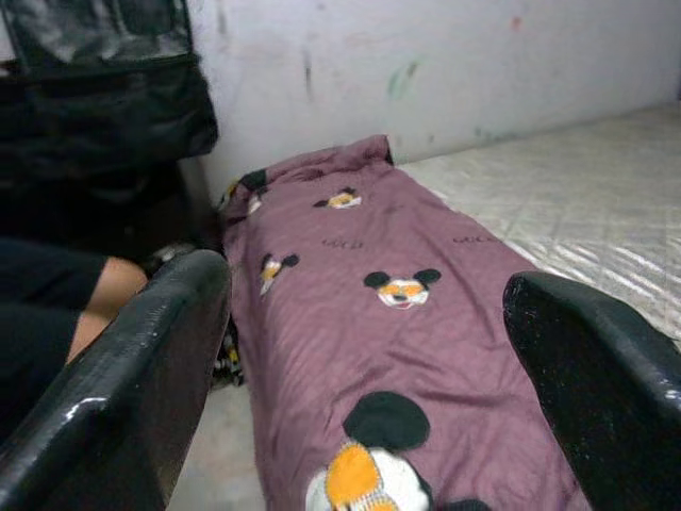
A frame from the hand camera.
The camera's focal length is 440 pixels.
The distance from the camera to the surface at column 500, row 452 comes out to 0.45 m.
The distance from the camera to the hanging blanket near column 394, row 331 comes out to 0.65 m.
The distance from the camera to the surface at column 335, row 488 comes out to 0.46 m.
The distance from the camera to the surface at column 569, row 397 comes out to 0.08 m.
The distance from the camera to the surface at column 120, row 201 comes out to 0.94 m.
The distance from the camera to the surface at column 326, row 214 comes out to 1.08 m.
